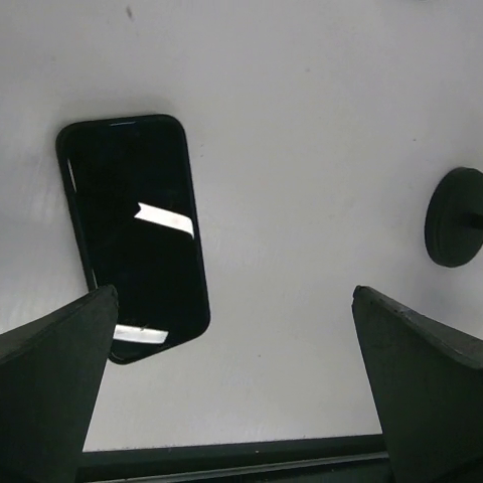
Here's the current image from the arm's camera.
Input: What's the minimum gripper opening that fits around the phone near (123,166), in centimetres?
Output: Approximately 7.7 cm.
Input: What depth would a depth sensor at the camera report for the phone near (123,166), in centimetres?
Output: Approximately 23.3 cm.
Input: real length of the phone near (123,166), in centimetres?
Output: About 15.3 cm.
